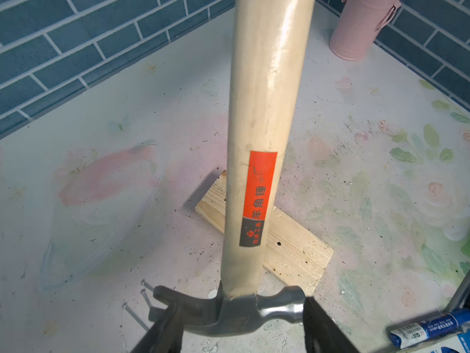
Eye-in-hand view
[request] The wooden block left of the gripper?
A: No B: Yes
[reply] A
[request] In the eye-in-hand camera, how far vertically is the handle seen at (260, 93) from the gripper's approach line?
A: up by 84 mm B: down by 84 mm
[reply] A
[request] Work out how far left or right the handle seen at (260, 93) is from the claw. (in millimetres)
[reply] right by 7 mm
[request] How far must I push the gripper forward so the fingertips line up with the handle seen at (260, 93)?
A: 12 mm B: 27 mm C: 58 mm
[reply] B
